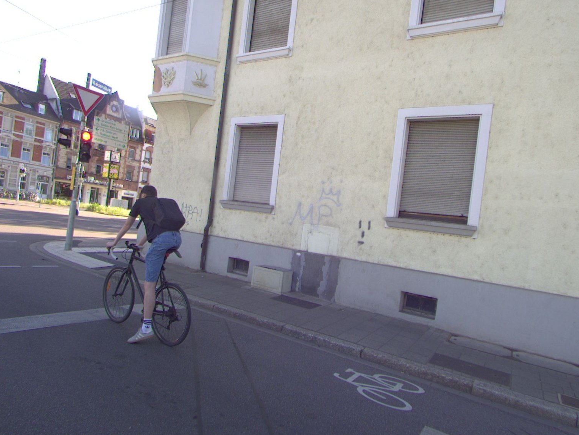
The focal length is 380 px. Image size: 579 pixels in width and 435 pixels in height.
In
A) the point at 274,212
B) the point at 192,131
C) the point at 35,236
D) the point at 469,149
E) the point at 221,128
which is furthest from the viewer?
the point at 35,236

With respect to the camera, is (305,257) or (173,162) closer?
(305,257)

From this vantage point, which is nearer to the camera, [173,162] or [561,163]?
[561,163]

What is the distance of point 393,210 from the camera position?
266 inches

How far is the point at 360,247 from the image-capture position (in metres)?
7.06

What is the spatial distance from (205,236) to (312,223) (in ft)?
9.12

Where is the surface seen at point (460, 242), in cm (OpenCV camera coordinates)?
(283, 40, 614)

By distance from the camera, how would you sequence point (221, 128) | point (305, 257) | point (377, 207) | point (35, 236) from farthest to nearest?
point (35, 236) → point (221, 128) → point (305, 257) → point (377, 207)

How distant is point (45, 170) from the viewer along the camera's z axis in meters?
54.2

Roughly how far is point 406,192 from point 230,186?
411 centimetres

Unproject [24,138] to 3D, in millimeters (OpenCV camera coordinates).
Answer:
(-35817, -10224, 51821)

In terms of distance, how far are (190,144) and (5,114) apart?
177ft

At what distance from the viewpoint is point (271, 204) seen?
321 inches

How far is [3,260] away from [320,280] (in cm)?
666

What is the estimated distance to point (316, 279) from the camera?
291 inches

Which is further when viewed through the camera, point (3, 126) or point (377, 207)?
point (3, 126)

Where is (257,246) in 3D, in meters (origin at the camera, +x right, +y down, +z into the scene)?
(-0.70, 0.61, 8.26)

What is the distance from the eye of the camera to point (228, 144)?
9006mm

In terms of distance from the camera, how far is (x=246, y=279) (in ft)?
27.4

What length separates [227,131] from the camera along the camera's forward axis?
353 inches

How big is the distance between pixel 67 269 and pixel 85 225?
42.7 ft

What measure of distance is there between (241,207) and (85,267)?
12.0 feet

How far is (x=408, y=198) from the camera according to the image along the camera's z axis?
6825mm
